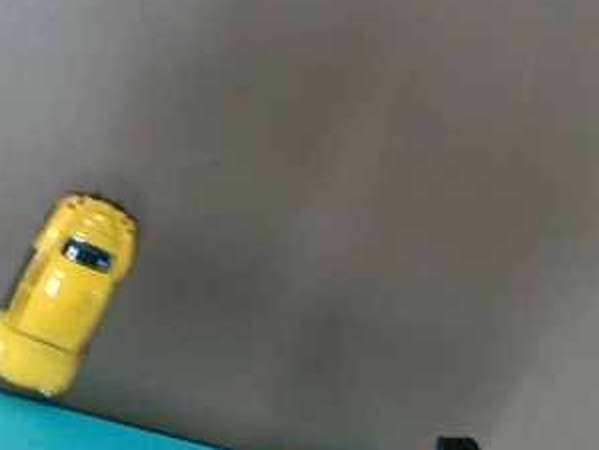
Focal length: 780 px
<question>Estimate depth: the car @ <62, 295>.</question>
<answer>Approximately 14.8 inches.</answer>
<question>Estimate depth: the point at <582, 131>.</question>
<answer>Approximately 17.8 inches.</answer>
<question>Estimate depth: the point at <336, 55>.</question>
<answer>Approximately 15.8 inches.</answer>
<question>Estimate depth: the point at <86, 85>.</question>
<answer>Approximately 14.8 inches.</answer>
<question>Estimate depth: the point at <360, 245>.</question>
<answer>Approximately 17.3 inches.</answer>
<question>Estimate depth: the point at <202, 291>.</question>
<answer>Approximately 16.8 inches.</answer>
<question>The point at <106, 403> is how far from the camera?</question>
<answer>Looks like 17.1 inches.</answer>
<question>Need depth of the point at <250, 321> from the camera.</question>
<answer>That's 17.3 inches.</answer>
